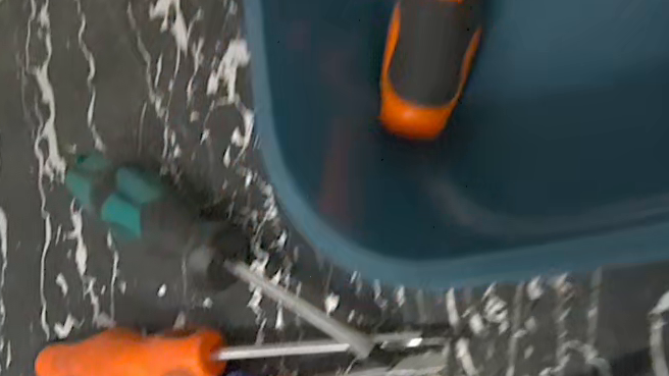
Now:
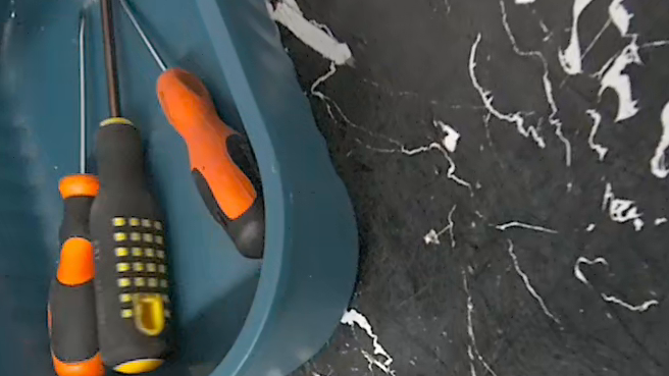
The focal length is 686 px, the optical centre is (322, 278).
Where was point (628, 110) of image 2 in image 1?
out of view
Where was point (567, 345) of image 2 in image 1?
out of view
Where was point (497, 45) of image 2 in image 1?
out of view
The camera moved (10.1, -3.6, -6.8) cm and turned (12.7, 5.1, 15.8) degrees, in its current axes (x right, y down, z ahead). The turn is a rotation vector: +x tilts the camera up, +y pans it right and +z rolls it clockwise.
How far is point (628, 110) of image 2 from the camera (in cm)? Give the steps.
In image 1: out of view, so can't triangulate
Estimated depth: about 19.1 cm
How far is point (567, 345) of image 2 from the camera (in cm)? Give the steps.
In image 1: out of view, so can't triangulate
Estimated depth: about 19.6 cm
